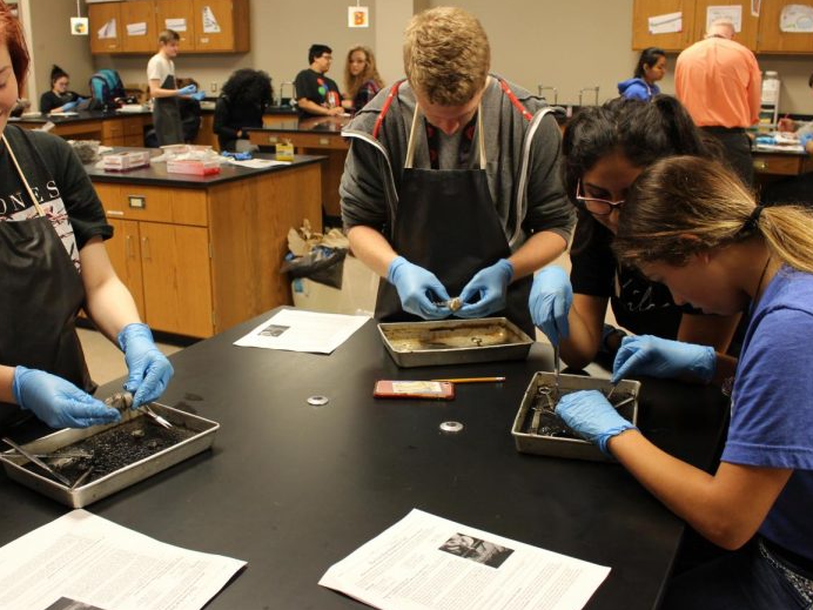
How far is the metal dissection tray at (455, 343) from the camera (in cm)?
178.8
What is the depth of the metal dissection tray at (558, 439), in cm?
139.6
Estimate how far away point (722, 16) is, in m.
6.719
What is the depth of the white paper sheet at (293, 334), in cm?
190.1
